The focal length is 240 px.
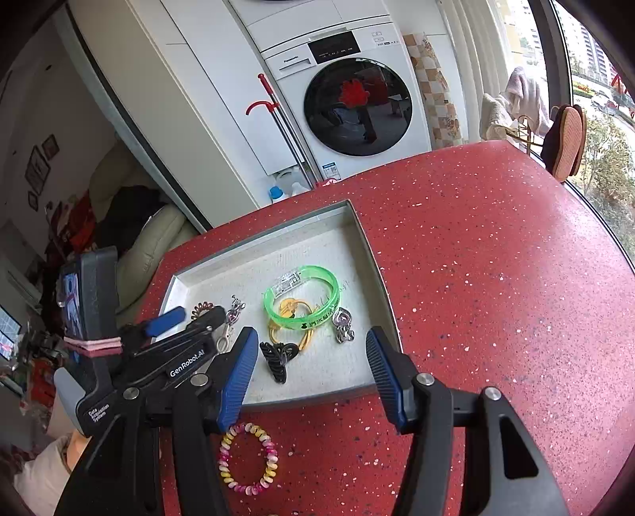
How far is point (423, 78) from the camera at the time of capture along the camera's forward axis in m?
0.791

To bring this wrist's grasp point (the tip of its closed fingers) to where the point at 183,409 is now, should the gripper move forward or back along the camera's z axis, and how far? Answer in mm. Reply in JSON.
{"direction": "back", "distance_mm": 70}

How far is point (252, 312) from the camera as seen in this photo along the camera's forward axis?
274mm

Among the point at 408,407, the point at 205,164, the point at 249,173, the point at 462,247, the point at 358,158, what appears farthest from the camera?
the point at 358,158

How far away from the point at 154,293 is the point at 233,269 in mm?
226

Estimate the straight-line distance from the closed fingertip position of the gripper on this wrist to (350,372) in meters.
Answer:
0.082

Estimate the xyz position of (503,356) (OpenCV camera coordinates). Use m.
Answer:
(0.153, 0.068, 0.140)

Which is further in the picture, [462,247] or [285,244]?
[285,244]

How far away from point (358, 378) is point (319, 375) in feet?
0.114

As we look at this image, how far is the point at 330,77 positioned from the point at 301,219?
914mm

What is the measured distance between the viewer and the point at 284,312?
245 mm

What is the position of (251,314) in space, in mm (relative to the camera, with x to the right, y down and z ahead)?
(-68, 50, 272)

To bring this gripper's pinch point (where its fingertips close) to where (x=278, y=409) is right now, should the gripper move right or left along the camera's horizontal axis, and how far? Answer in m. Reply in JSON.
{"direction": "left", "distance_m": 0.029}

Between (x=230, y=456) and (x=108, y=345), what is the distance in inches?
6.10

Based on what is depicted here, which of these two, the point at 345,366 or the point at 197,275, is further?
the point at 197,275

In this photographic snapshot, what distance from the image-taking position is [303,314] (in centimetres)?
24.2

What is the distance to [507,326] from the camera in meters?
0.152

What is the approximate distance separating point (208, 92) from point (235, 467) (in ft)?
4.011

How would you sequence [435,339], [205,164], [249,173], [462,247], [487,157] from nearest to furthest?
[435,339]
[462,247]
[487,157]
[205,164]
[249,173]

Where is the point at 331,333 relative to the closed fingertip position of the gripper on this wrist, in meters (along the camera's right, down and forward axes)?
(0.017, 0.021, 0.089)

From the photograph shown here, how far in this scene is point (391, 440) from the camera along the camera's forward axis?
142 millimetres

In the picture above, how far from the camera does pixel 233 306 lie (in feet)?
0.939

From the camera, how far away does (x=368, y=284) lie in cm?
23.5

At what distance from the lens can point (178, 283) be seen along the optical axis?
13.85 inches

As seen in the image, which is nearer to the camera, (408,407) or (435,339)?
(408,407)

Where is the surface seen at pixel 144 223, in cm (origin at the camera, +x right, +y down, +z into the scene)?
(-82.5, -23.7, 99.1)

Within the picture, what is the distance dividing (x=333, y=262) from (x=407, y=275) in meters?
0.085
